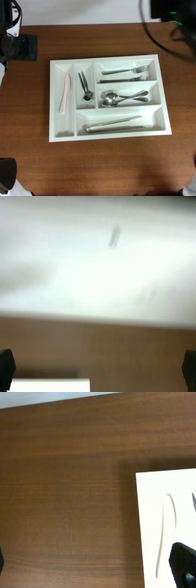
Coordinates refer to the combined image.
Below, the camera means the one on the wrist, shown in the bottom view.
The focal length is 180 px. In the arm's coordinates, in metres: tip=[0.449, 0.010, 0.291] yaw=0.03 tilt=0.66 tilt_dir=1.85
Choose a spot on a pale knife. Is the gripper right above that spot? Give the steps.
Pale knife: pixel (164, 530)
Spot straight below the gripper: (112, 530)
Offset right in the picture ≈ 0.106 m
Offset up in the picture ≈ 0.002 m
Picture right, in the arm's axes = (cos(yaw), sin(yaw)) = (cos(0.03), sin(0.03)) = (1.000, 0.030)
Picture up, in the arm's axes = (-sin(yaw), cos(yaw)) = (-0.030, 1.000)
Move = offset right · picture right + offset up · picture up = 0.106 · (1.000, 0.030) + 0.002 · (-0.030, 1.000) = (0.106, 0.005) m
New position = tip + move = (0.449, 0.010) + (0.106, 0.005) = (0.555, 0.015) m
Distance to move = √(0.106² + 0.005²) = 0.106 m
Lined up (within 0.02 m)? 0.106 ≥ 0.02, so no
